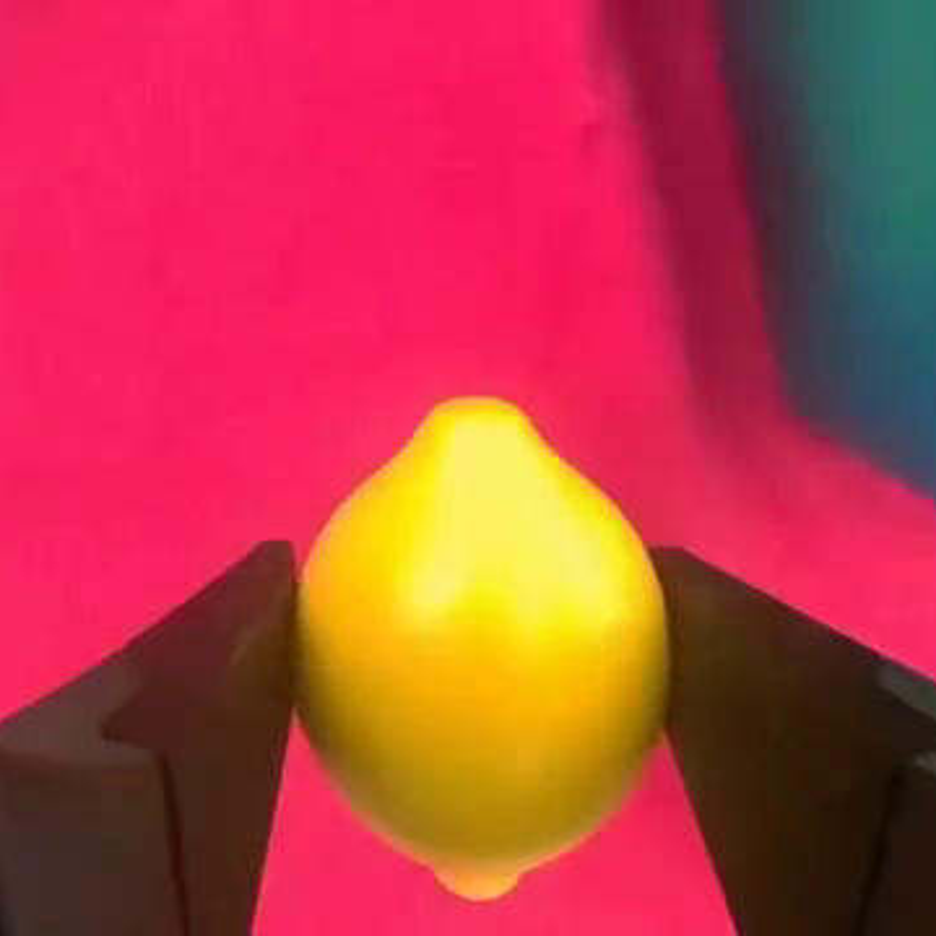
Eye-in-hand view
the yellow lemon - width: 44 millimetres
